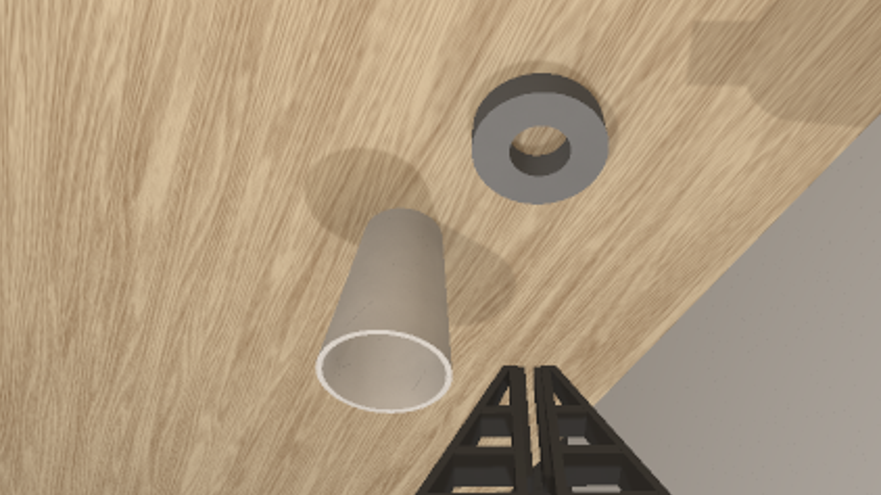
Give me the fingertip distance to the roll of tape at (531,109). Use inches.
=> roughly 8.2 in
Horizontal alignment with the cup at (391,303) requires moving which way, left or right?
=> left
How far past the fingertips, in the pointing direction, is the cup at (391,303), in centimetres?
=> roughly 15.9 cm
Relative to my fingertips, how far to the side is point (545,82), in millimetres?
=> 22 mm right
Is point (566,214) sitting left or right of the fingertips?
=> right
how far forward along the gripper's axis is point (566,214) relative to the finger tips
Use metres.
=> roughly 0.241 m
